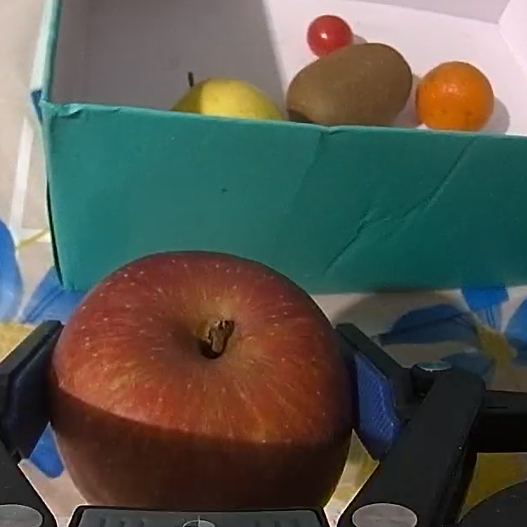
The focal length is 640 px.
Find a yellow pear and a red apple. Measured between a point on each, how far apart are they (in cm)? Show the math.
Yellow pear: at (229, 98), depth ≈ 24.5 cm
Red apple: at (199, 370), depth ≈ 10.0 cm
Difference across the image ≈ 6.4 cm
Depth difference = 24.5 − 10.0 = 14.5 cm
Distance = √(difference across the image² + depth difference²) = √(6.4² + 14.5²) = 15.8 cm
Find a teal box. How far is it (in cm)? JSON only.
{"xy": [365, 200], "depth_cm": 20.1}
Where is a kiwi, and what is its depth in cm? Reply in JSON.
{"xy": [350, 86], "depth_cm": 28.9}
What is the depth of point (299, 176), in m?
0.19
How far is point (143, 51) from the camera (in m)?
0.33
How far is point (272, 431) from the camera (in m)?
0.10
